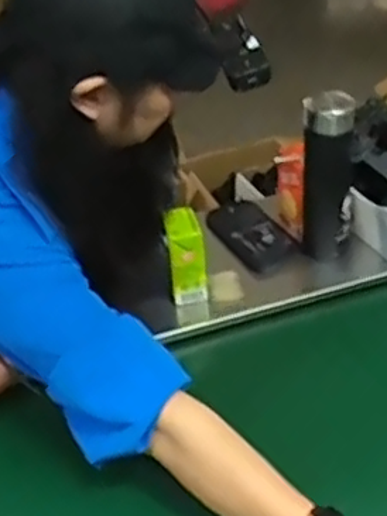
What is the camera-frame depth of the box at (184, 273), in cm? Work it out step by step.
Edge pixels: (182, 206), (196, 323)
Actual size across the view ≈ 15.0 cm
Size in pixels = sqrt((196 - 182)^2 + (323 - 206)^2) = 118 px
Focal length ≈ 790 px
Distance = focal length * actual size / size in pixels = 790 * 15.0 / 118 = 100.4 cm
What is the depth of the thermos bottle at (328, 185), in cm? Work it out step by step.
Edge pixels: (330, 90), (327, 259)
Actual size across the view ≈ 22.5 cm
Size in pixels = sqrt((330 - 327)^2 + (259 - 90)^2) = 169 px
Distance = focal length * actual size / size in pixels = 790 * 22.5 / 169 = 105.2 cm
